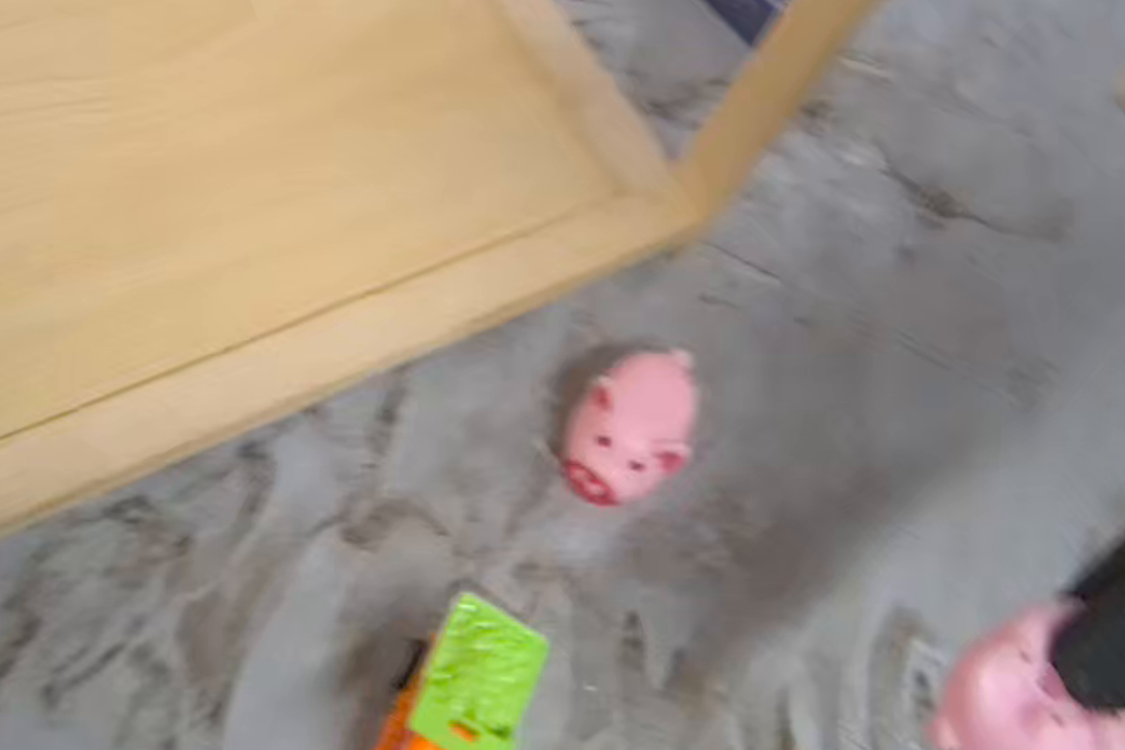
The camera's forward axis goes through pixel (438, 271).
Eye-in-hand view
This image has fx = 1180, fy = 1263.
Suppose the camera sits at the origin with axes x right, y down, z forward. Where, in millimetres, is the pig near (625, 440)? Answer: (57, 31, 335)
